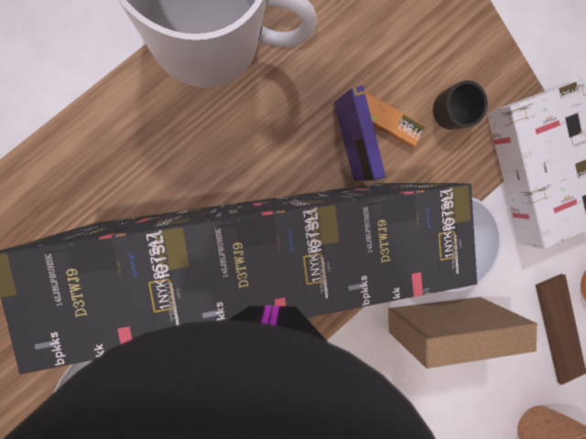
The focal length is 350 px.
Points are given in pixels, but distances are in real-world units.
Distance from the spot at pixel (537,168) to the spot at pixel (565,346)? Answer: 198 mm
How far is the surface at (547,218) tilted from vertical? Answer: 90 degrees
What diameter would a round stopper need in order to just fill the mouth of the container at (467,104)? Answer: 33 mm
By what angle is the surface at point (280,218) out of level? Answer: 1 degree
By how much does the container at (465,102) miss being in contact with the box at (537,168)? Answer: 17 mm
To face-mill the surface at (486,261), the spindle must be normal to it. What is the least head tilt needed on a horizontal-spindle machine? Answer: 20 degrees
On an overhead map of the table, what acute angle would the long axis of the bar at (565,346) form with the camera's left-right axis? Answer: 71 degrees
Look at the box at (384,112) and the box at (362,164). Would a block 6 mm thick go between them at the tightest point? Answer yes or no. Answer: no
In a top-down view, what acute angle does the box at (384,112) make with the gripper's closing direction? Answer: 26 degrees
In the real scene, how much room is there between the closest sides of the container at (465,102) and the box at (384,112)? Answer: 15 mm
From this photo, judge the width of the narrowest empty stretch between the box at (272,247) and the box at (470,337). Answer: 59 mm
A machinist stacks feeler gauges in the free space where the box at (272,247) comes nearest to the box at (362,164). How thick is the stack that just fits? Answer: 5 mm
